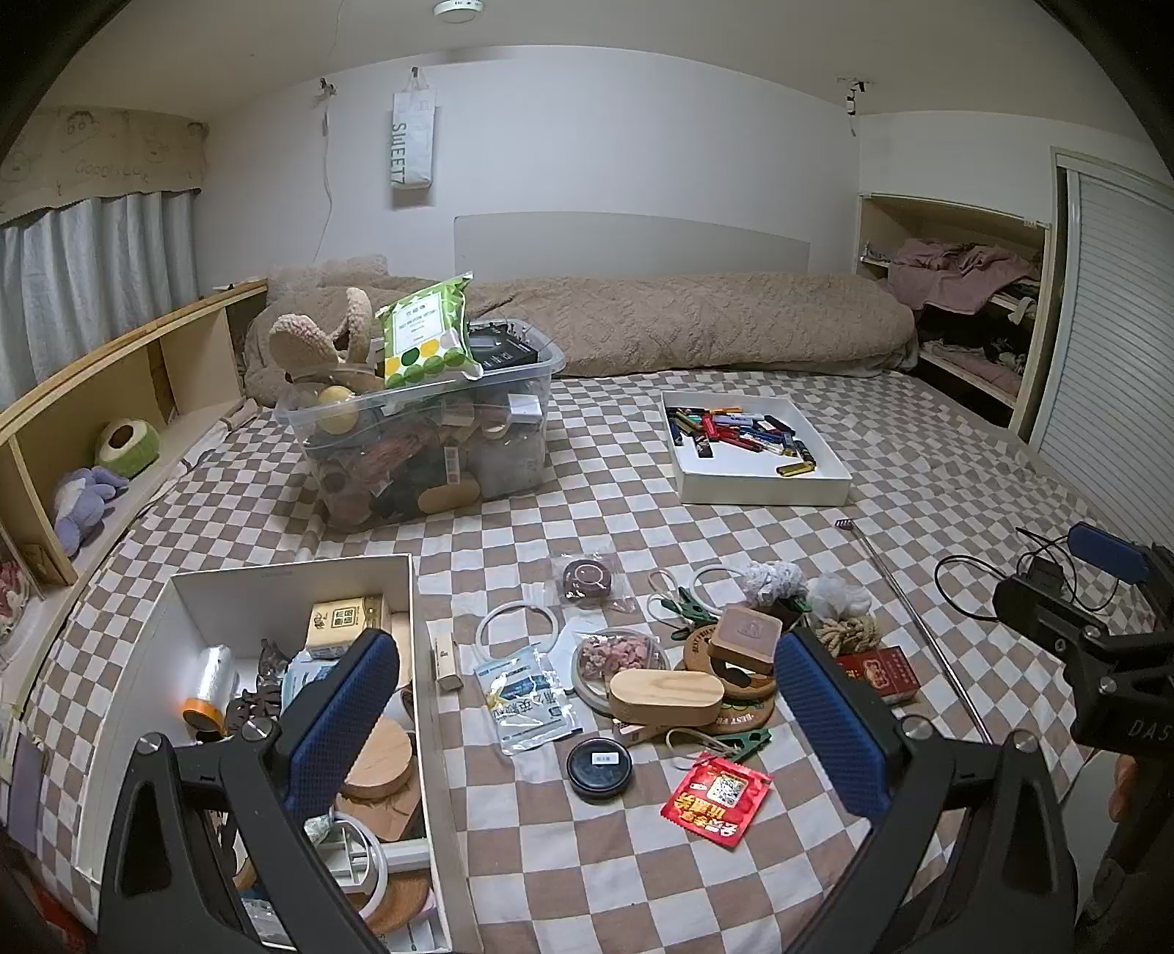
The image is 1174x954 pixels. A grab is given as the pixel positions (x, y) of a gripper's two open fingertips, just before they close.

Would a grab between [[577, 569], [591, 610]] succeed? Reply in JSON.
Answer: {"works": true}

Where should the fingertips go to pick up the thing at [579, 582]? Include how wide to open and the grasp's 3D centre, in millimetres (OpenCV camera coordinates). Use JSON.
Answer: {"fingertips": [[553, 589], [620, 588]], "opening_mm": 72, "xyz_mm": [5, 90, 475]}

